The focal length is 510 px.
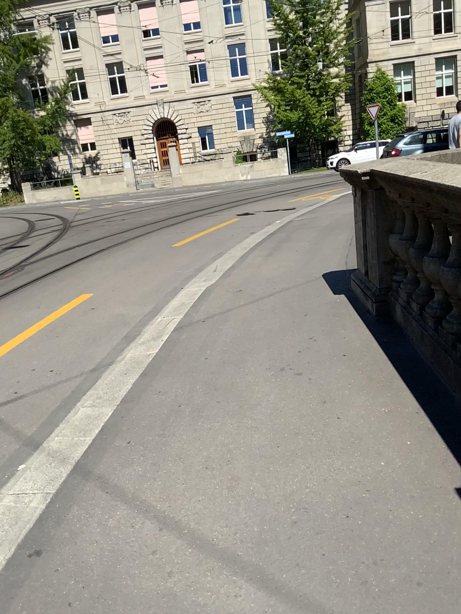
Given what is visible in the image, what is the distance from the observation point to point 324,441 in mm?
2336

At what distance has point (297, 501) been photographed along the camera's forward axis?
198 centimetres

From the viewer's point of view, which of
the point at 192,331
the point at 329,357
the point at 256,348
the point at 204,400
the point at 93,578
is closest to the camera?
the point at 93,578

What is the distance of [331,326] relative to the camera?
12.3 feet

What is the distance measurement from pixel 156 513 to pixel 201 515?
192 millimetres

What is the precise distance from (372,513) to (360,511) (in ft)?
0.14

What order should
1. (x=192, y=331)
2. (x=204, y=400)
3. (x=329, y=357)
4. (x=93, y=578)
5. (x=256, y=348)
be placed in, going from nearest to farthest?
1. (x=93, y=578)
2. (x=204, y=400)
3. (x=329, y=357)
4. (x=256, y=348)
5. (x=192, y=331)

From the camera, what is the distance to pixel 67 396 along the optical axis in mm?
3467

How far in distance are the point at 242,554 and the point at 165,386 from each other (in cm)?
148

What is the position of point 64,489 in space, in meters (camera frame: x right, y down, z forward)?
(-0.74, 0.82, 2.29)

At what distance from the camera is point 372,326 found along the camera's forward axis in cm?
367

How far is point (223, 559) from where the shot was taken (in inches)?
69.2

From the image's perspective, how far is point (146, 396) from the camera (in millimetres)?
3041

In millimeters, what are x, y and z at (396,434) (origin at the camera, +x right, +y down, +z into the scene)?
(744, 583, 2309)

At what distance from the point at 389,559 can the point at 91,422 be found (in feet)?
5.75

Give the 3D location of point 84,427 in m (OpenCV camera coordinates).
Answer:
(-0.80, 0.66, 2.79)

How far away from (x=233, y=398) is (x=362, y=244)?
1.71 metres

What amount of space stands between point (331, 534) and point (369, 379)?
125 centimetres

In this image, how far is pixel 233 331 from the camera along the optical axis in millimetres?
3859

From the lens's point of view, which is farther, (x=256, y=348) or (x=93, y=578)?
(x=256, y=348)

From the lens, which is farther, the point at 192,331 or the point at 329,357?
the point at 192,331

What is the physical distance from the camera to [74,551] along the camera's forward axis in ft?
6.26

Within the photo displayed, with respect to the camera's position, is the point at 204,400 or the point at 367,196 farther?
the point at 367,196
